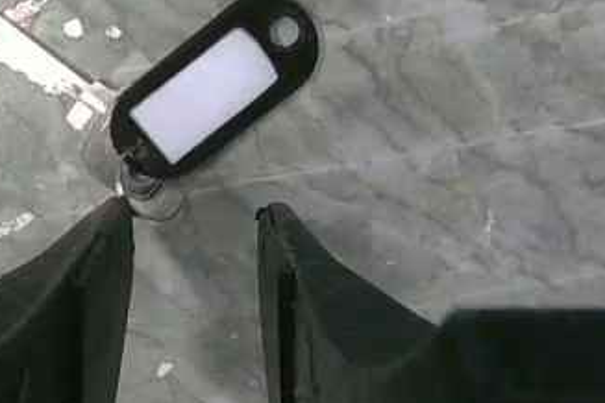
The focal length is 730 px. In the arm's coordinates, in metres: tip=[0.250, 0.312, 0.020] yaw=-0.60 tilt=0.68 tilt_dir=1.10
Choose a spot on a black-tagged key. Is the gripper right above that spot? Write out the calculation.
Black-tagged key: pixel (209, 91)
Going straight down, the gripper lands at: (213, 193)
Gap right in the image ≈ -0.001 m
Gap up in the image ≈ 0.022 m
Image right, in the arm's axes = (cos(yaw), sin(yaw)) = (cos(-0.60), sin(-0.60)) = (0.825, -0.565)
Image up, in the arm's axes = (-sin(yaw), cos(yaw)) = (0.565, 0.825)
Move = gap right × image right + gap up × image up = -0.001 × (0.825, -0.565) + 0.022 × (0.565, 0.825) = (0.012, 0.019) m
New position = tip + move = (0.250, 0.312) + (0.012, 0.019) = (0.262, 0.331) m
Distance to move = √(0.012² + 0.019²) = 0.022 m
Lined up (within 0.02 m)? 0.022 ≥ 0.02, so no
